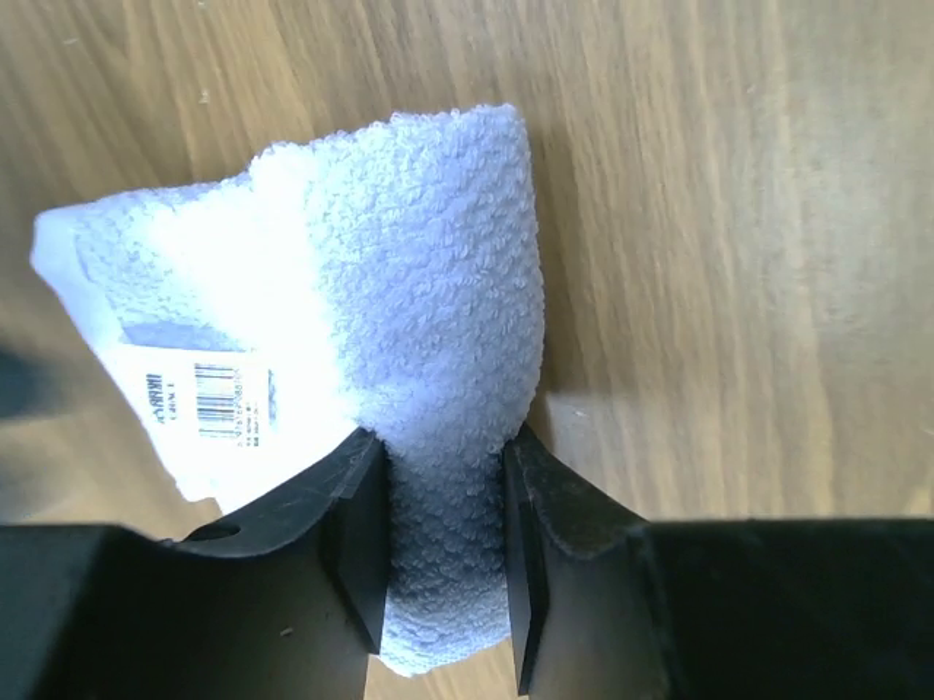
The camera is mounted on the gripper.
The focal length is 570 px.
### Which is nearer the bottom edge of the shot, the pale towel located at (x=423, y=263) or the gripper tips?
The gripper tips.

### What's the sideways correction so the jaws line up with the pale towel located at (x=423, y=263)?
Left: 0.4 cm.

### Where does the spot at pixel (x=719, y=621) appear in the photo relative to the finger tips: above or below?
Below.

